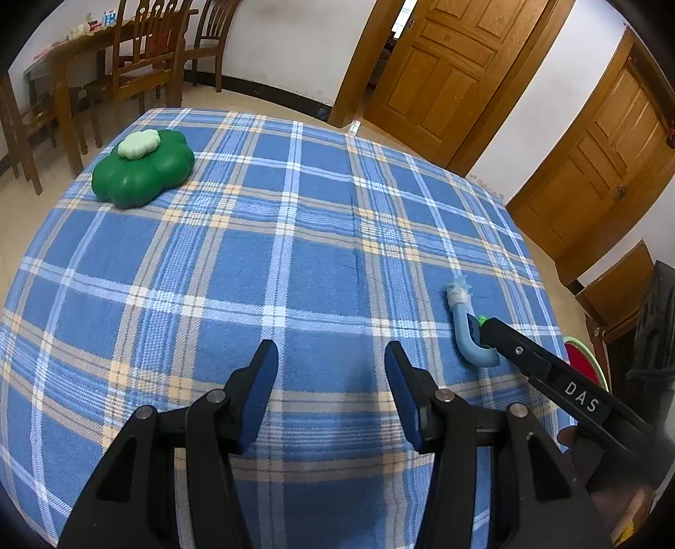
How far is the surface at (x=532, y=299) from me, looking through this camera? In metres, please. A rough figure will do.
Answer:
0.24
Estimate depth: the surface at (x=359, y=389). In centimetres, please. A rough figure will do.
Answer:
13
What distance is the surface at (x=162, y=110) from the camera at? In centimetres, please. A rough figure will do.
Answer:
23
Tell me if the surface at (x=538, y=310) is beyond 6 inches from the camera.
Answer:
yes
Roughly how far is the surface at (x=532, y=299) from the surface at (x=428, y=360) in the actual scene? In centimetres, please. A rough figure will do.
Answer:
19
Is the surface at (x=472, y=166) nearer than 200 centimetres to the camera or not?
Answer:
yes
